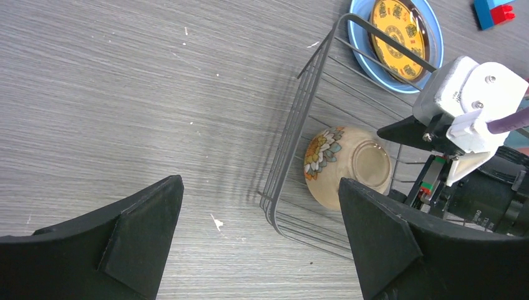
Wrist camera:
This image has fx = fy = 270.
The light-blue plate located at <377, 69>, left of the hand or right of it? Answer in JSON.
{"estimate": "right"}

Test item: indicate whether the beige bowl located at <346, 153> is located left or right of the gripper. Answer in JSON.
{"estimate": "right"}

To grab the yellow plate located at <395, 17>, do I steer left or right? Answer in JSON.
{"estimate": "right"}

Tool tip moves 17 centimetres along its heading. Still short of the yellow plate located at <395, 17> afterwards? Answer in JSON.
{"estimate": true}

